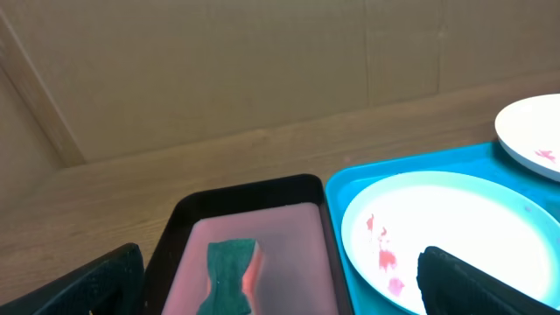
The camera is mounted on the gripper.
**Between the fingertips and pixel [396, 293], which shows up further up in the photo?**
the fingertips

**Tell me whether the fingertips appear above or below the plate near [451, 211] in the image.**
below

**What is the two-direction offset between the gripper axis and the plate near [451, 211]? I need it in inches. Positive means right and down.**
7.5, 4.6

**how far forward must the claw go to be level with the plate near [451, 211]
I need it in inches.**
7.2

